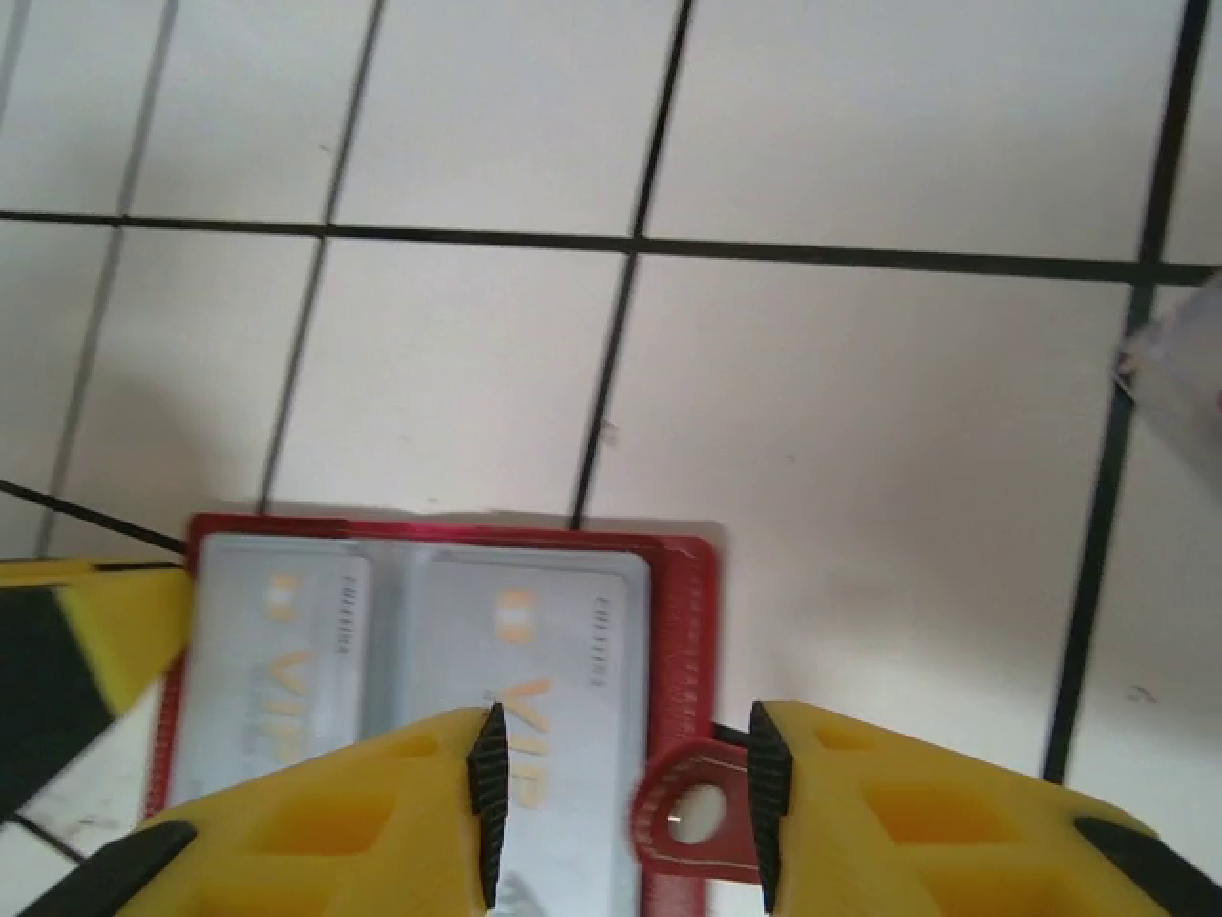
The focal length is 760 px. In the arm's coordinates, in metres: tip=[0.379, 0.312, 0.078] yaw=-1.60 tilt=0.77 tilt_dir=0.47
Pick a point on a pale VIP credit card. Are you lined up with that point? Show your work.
Pale VIP credit card: pixel (273, 682)
Spot straight below the gripper: (760, 695)
Offset right in the image ≈ -0.123 m
Offset up in the image ≈ 0.001 m
Image right, in the arm's axes = (cos(yaw), sin(yaw)) = (cos(-1.60), sin(-1.60)) = (-0.029, -1.000)
Image up, in the arm's axes = (-sin(yaw), cos(yaw)) = (1.000, -0.029)
Move = offset right × image right + offset up × image up = -0.123 × (-0.029, -1.000) + 0.001 × (1.000, -0.029) = (0.005, 0.123) m
Goal = tip + move = (0.379, 0.312) + (0.005, 0.123) = (0.384, 0.435) m
Distance to move = √(0.005² + 0.123²) = 0.123 m
Lined up (within 0.02 m)? 0.123 ≥ 0.02, so no
